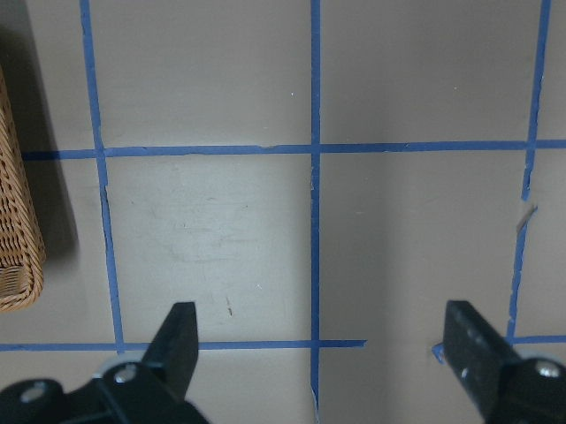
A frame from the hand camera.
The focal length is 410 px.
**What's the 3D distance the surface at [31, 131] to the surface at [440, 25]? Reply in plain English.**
roughly 44.8 centimetres

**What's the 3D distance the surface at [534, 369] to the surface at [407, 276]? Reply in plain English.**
roughly 39.6 centimetres

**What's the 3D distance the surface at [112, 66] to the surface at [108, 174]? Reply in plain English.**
roughly 11.5 centimetres

